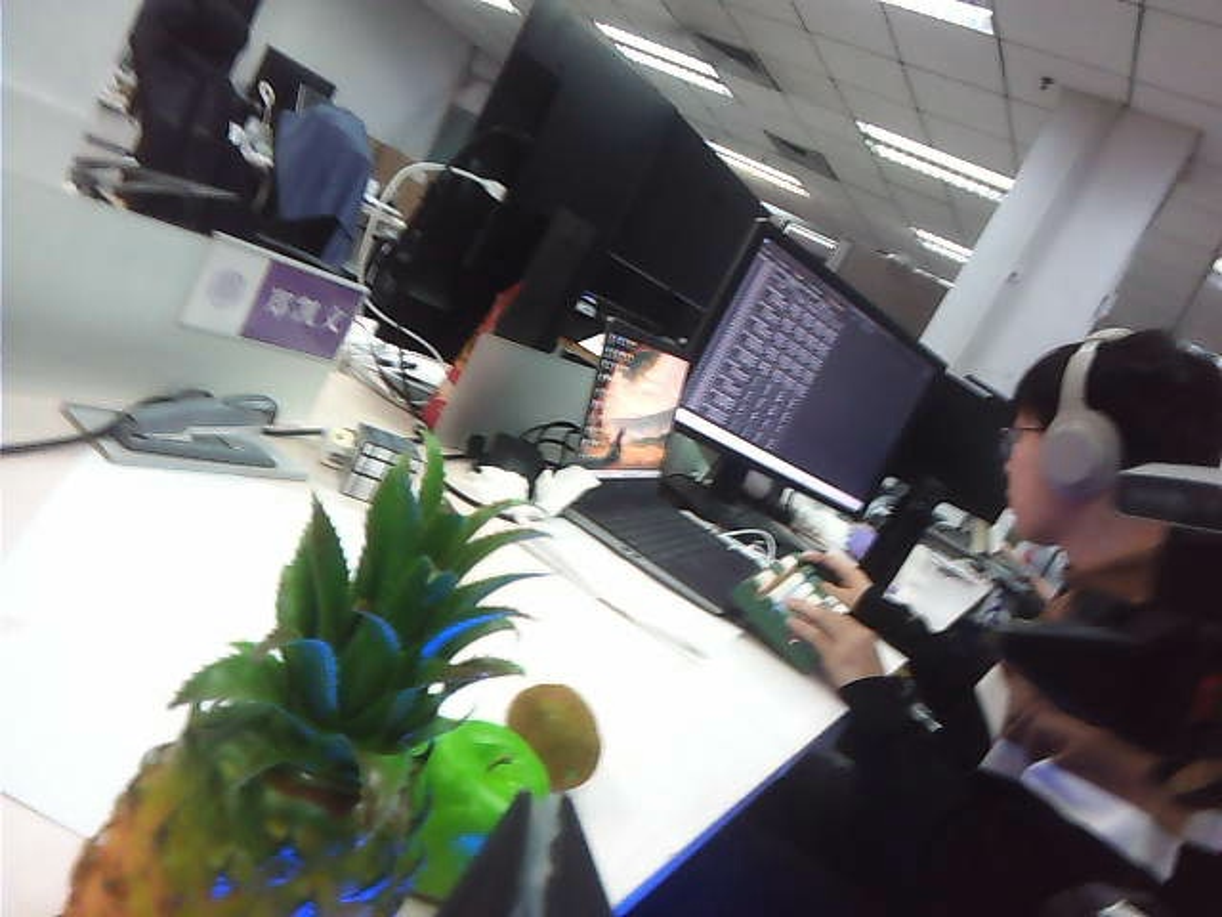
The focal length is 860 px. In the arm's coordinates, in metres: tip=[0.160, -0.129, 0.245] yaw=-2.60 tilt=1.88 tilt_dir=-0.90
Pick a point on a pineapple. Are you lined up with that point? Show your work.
Pineapple: at (289, 765)
Spot straight below the gripper: below the picture
Error right in the picture ≈ -0.052 m
Error up in the picture ≈ 0.153 m
Picture right, in the arm's axes = (cos(yaw), sin(yaw)) = (cos(-2.60), sin(-2.60)) = (-0.857, -0.516)
Picture up, in the arm's axes = (-sin(yaw), cos(yaw)) = (0.516, -0.857)
Move = error right × picture right + error up × picture up = -0.052 × (-0.857, -0.516) + 0.153 × (0.516, -0.857) = (0.124, -0.104) m
Target = tip + move = (0.160, -0.129) + (0.124, -0.104) = (0.284, -0.233) m
Length of the move = √(0.124² + (-0.104)²) = 0.162 m
Lined up (within 0.02 m)? 0.162 ≥ 0.02, so no
